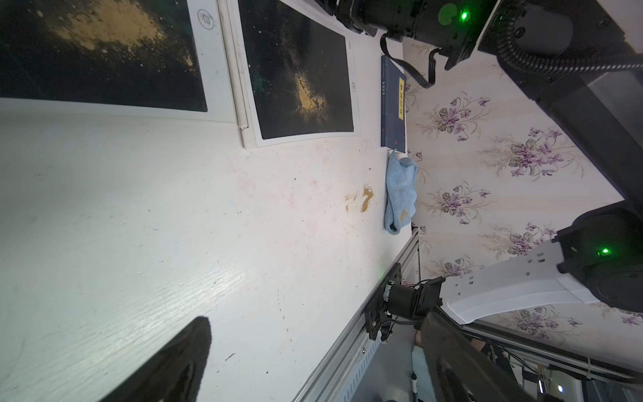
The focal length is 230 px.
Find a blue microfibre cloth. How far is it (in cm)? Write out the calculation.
Pixel: (403, 168)
Endpoints: (399, 231), (402, 158)
Size in the image = √((402 - 399)² + (231 - 158)²) = 73 px
Actual size ≈ 17.1 cm
Distance from the camera = focal length · actual size / size in the image = 230 · 17.1 / 73 = 53.9 cm
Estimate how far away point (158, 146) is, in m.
0.165
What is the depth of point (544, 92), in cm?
18.7
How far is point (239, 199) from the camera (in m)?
0.220
